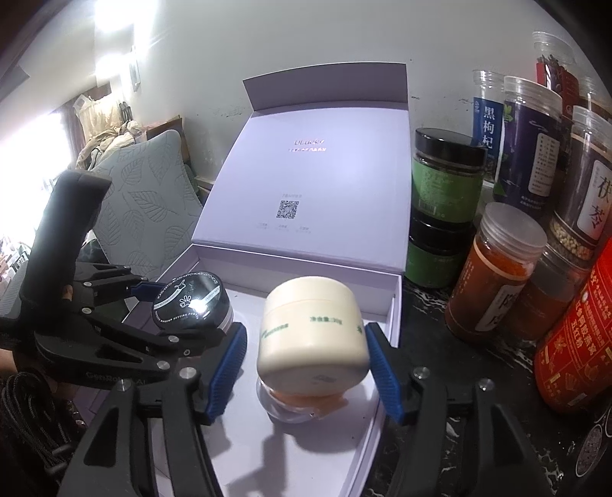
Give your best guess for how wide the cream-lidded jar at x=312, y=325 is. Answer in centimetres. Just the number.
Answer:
4.5
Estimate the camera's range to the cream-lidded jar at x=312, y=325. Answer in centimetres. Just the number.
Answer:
8.7
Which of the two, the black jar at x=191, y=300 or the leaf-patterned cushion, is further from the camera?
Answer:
leaf-patterned cushion
